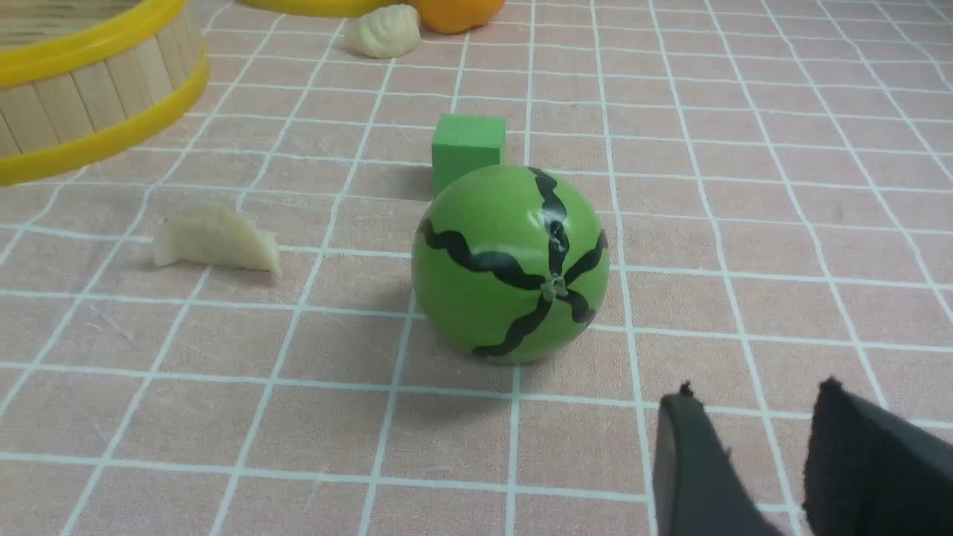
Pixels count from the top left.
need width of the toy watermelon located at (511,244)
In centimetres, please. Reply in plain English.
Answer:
The real width of the toy watermelon located at (511,244) is roughly 7.4 centimetres.
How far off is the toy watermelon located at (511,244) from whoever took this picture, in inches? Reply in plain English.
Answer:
From where the picture was taken, the toy watermelon located at (511,244) is about 9.1 inches away.
